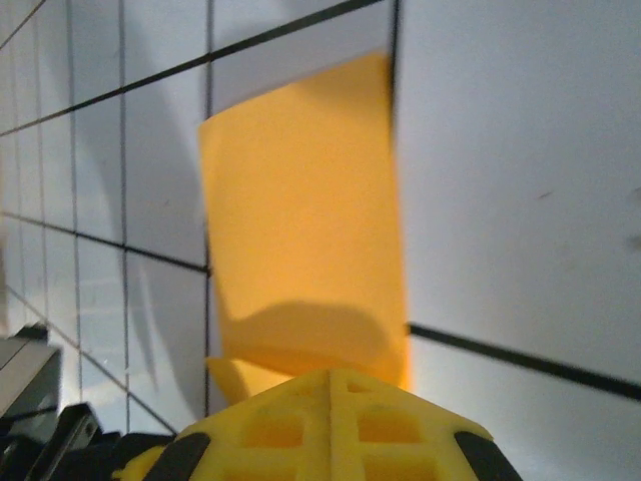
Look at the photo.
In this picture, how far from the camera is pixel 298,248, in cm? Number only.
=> 14.9
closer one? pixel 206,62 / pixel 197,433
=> pixel 197,433
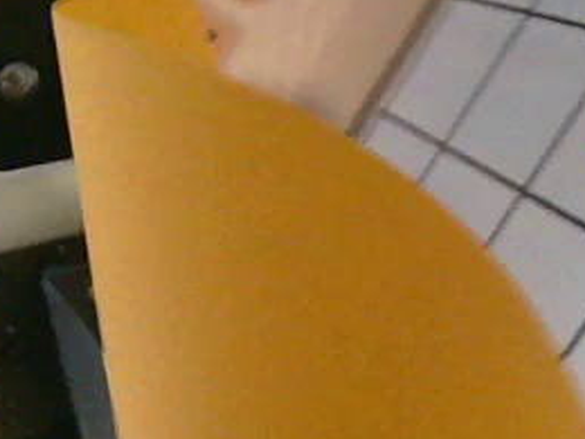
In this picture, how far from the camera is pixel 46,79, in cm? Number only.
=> 20.3
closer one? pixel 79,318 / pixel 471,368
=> pixel 471,368
